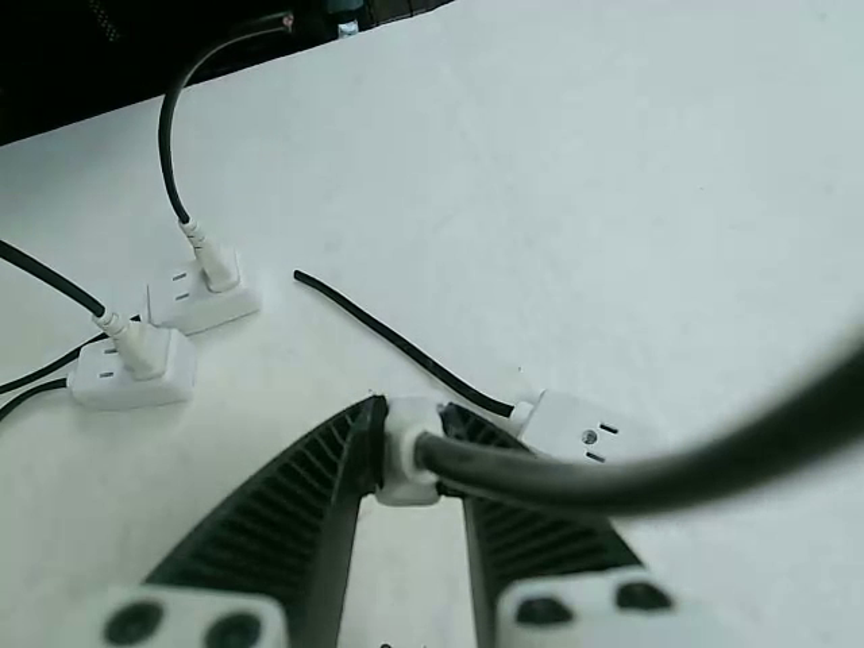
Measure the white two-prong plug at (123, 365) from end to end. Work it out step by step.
Actual size: about 5.3 cm
Opposite edges: (80, 354), (193, 385)
Size in the image = sqrt((193 - 80)^2 + (385 - 354)^2) = 117 px
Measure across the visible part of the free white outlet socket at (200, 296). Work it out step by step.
Actual size: about 3.1 cm
Opposite edges: (188, 263), (211, 327)
Size in the image = sqrt((211 - 188)^2 + (327 - 263)^2) = 68 px
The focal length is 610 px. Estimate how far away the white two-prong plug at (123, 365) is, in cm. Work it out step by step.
Depth = focal length * actual size / size in the image = 610 * 5.3 / 117 = 27.6 cm
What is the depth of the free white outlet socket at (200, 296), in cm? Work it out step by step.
Depth = focal length * actual size / size in the image = 610 * 3.1 / 68 = 27.8 cm
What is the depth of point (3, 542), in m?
0.257
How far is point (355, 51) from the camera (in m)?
0.369
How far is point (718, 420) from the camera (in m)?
0.236
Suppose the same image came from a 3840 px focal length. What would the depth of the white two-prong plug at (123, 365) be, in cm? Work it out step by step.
Depth = focal length * actual size / size in the image = 3840 * 5.3 / 117 = 173.9 cm
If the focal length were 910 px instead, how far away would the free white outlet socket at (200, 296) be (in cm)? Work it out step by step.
Depth = focal length * actual size / size in the image = 910 * 3.1 / 68 = 41.5 cm
